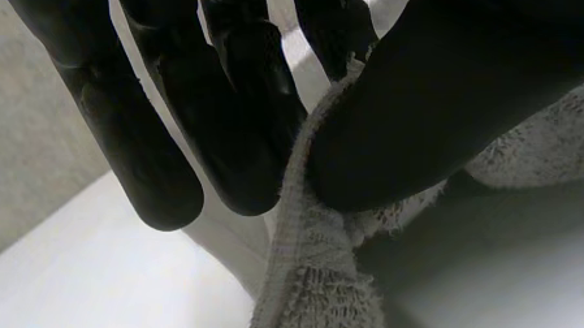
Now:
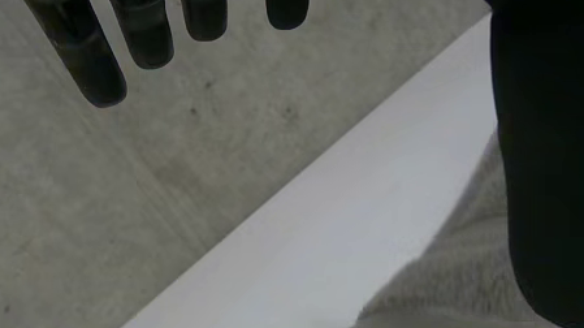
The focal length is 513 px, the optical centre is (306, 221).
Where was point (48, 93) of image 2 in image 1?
out of view
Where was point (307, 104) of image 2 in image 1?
out of view
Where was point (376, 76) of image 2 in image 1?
out of view
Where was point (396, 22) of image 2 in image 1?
out of view
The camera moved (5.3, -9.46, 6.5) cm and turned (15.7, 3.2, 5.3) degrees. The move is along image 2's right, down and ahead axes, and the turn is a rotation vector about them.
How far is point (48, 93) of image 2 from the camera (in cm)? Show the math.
In image 1: out of view, so can't triangulate
Estimated depth: about 56.4 cm
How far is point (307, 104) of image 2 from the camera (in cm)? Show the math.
In image 1: out of view, so can't triangulate
Estimated depth: about 72.5 cm
